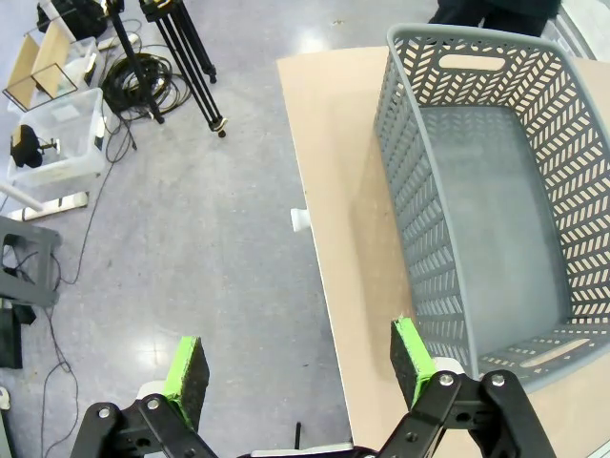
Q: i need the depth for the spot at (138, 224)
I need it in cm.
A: Depth: 124.7 cm.
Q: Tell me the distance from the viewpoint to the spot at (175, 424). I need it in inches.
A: 3.1 in or so.
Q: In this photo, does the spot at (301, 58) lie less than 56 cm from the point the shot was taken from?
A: yes
